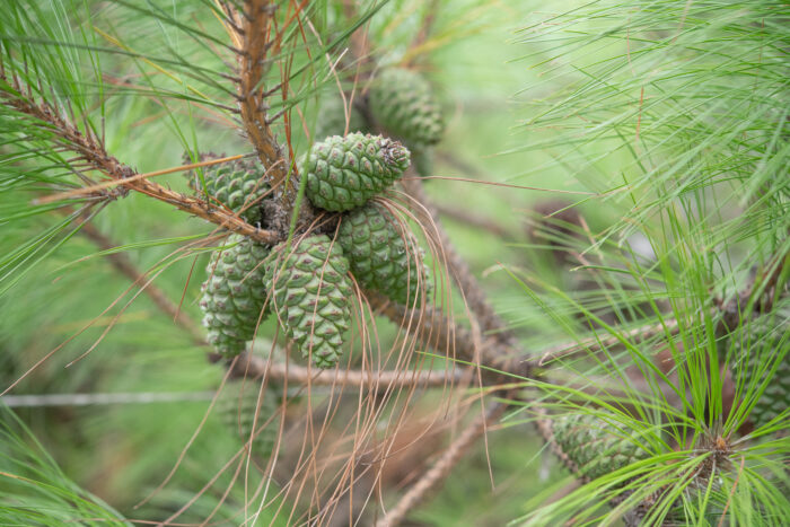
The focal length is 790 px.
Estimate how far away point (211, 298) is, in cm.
39.6
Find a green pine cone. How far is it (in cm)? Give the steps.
Position in the image: (313, 296)
Endpoints: (303, 239), (325, 367)
Size in the image = √((325 − 303)² + (367 − 239)²) = 130 px
True size ≈ 6.1 cm
Distance = focal length × true size / size in the image = 790 × 6.1 / 130 = 37.1 cm
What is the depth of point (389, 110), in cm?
54.1
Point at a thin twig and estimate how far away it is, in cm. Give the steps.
Position in the image: (339, 375)
Endpoints: (233, 368), (456, 381)
Size in the image = √((456 − 233)² + (381 − 368)²) = 223 px
True size ≈ 14.4 cm
Distance = focal length × true size / size in the image = 790 × 14.4 / 223 = 51.0 cm
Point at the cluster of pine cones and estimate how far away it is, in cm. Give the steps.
Position in the image: (316, 254)
Endpoints: (230, 356), (427, 82)
Size in the image = √((427 − 230)² + (356 − 82)²) = 337 px
True size ≈ 16.7 cm
Distance = focal length × true size / size in the image = 790 × 16.7 / 337 = 39.1 cm
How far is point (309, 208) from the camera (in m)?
0.398
